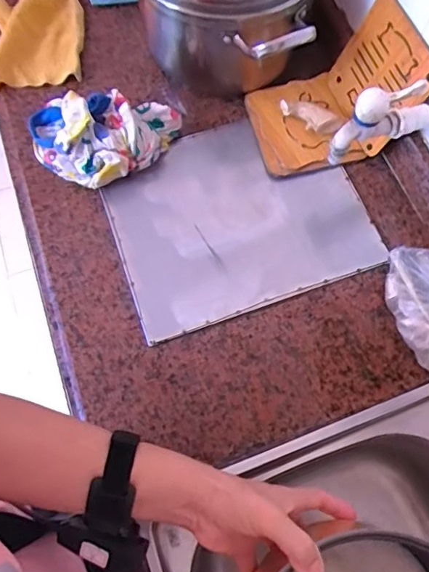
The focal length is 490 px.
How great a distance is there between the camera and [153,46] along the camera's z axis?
0.692 m

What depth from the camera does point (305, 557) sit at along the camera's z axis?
0.348 meters

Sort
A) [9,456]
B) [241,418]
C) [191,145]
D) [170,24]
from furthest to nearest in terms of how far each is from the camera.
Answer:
[191,145] > [170,24] > [241,418] > [9,456]

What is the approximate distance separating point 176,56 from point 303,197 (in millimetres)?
262

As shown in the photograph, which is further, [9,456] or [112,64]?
[112,64]

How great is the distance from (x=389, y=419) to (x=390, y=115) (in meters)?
0.329

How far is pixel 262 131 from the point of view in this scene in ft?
2.082

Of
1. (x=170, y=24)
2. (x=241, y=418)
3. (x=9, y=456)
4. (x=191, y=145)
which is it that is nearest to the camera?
(x=9, y=456)

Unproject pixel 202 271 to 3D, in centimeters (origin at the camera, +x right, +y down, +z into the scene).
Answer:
(-1.4, -1.8, 60.9)

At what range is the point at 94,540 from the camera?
399 millimetres

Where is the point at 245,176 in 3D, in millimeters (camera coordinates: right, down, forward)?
(41, -146, 648)

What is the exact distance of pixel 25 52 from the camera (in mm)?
736

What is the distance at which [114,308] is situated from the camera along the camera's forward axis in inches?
23.01

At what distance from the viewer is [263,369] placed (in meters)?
0.557

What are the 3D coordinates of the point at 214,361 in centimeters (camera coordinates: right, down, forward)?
(0.0, 8.6, 56.3)

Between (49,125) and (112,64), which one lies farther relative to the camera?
(112,64)

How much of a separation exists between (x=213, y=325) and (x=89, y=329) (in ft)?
0.471

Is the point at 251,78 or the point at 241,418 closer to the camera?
the point at 241,418

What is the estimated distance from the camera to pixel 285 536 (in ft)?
1.173

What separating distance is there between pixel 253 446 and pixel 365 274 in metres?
0.243

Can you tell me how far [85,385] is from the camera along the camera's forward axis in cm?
55.1

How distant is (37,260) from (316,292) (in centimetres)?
34.3

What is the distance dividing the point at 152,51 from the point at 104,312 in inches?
15.44
